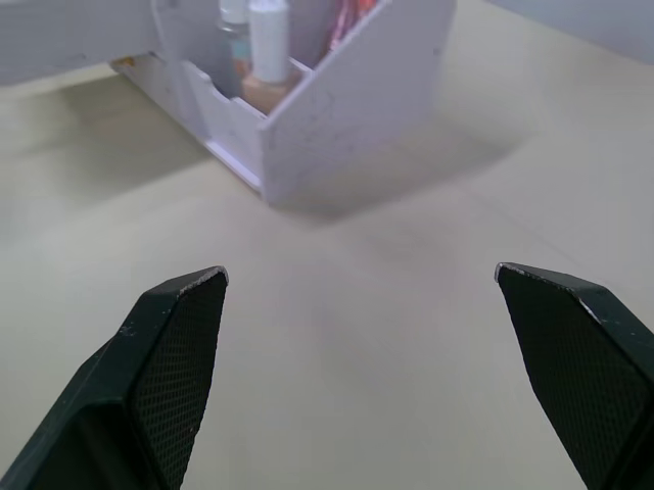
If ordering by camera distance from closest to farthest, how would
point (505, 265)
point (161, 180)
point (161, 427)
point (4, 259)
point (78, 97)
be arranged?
point (161, 427) < point (505, 265) < point (4, 259) < point (161, 180) < point (78, 97)

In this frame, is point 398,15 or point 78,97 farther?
point 78,97

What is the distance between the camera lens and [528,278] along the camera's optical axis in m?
0.087

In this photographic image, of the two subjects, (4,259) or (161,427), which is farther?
(4,259)

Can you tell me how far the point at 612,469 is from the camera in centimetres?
6.3

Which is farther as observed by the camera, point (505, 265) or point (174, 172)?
point (174, 172)

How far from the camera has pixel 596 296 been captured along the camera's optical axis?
7.1cm

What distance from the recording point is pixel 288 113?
254 mm

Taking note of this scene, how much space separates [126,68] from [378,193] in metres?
0.261

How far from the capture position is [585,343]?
6.9 cm

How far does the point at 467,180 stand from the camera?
0.330 meters

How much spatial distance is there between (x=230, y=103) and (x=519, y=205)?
23.0 centimetres

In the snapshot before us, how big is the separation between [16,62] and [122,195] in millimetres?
100

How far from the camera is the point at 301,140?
27.8 cm

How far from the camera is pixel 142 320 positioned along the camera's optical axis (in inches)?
2.58

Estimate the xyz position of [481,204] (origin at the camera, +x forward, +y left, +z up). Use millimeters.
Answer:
(312, -118, 28)

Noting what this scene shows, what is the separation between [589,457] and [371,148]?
30.1cm

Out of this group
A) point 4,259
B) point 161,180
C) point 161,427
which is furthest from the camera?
point 161,180

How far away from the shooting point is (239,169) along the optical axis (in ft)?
0.984

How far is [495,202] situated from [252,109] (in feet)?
0.642

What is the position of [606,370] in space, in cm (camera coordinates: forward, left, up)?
(6.3, -4.4, -2.1)

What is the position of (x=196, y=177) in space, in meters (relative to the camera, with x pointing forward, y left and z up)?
(0.308, 0.102, 0.049)

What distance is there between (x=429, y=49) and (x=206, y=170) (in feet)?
0.659
